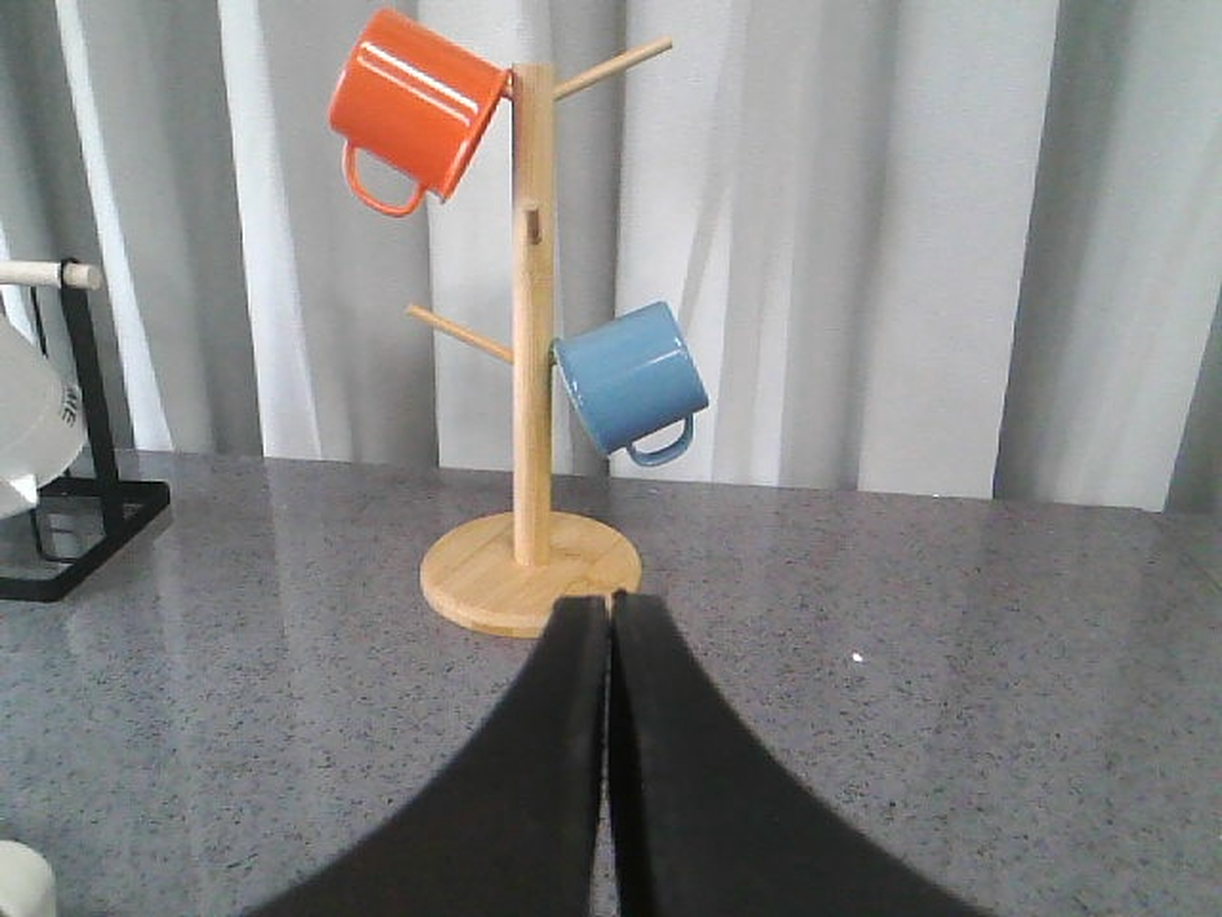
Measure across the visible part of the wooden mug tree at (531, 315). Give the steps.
Actual size ~ 29.3 cm
Opposite edges: (513, 635), (546, 63)
Size in pixels = sqrt((546 - 513)**2 + (635 - 63)**2) = 573 px
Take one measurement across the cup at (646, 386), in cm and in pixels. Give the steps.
Actual size ~ 6.9 cm
Opposite edges: (578, 414), (696, 367)
Size in pixels = sqrt((696 - 578)**2 + (414 - 367)**2) = 127 px
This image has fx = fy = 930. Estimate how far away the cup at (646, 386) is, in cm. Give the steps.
Depth = focal length * actual size / size in pixels = 930 * 6.9 / 127 = 50.5 cm
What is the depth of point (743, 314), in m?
0.65
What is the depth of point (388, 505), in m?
0.65
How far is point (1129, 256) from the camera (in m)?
0.61
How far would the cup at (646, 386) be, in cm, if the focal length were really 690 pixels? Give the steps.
Depth = focal length * actual size / size in pixels = 690 * 6.9 / 127 = 37.5 cm
